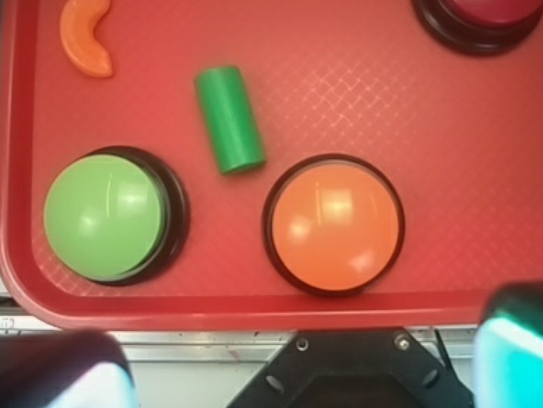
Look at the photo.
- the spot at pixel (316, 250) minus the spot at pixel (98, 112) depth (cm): -6.2
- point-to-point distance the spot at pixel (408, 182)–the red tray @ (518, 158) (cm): 7.6
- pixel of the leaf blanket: no leaf blanket in view
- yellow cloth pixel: not found
